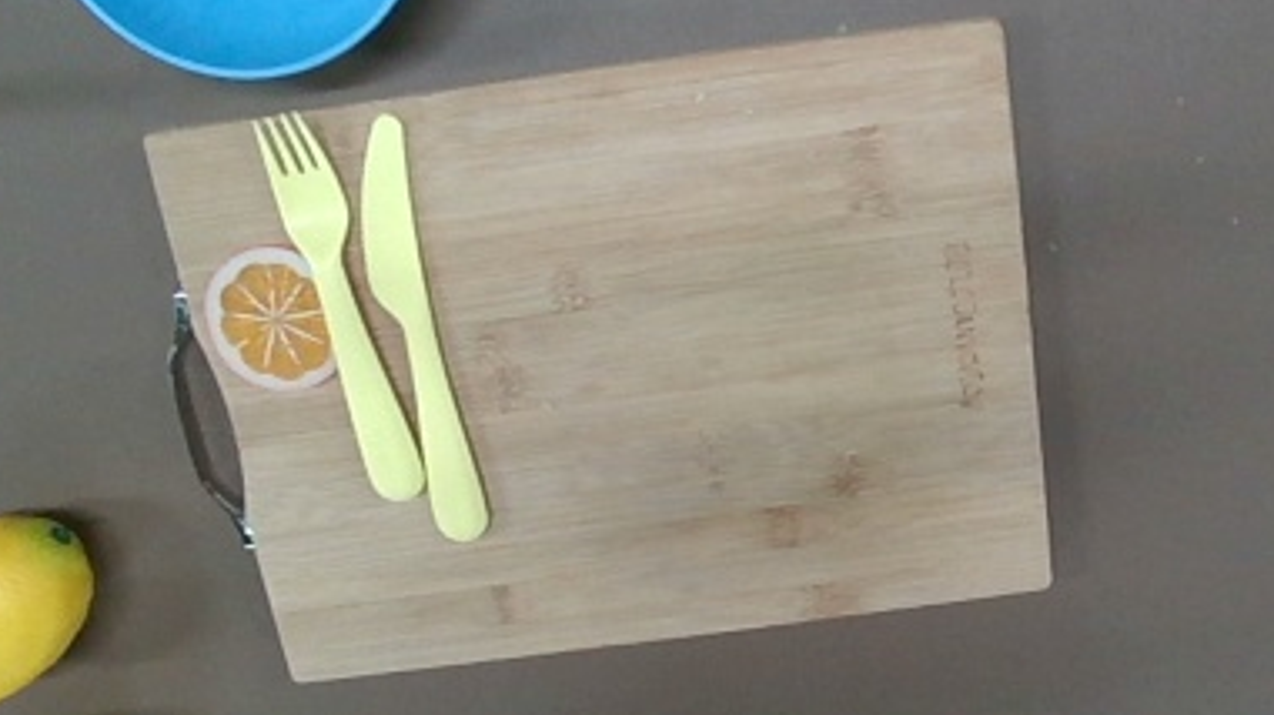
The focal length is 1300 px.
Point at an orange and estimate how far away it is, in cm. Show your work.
Pixel: (265, 322)
Opposite edges: (245, 250), (284, 389)
Span in the image = sqrt((284 - 245)**2 + (389 - 250)**2) = 144 px
Actual span ~ 5.6 cm
Depth = focal length * actual span / span in the image = 1300 * 5.6 / 144 = 50.6 cm
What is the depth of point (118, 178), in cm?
50.5
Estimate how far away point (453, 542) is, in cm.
53.6
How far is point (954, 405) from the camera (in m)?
0.525
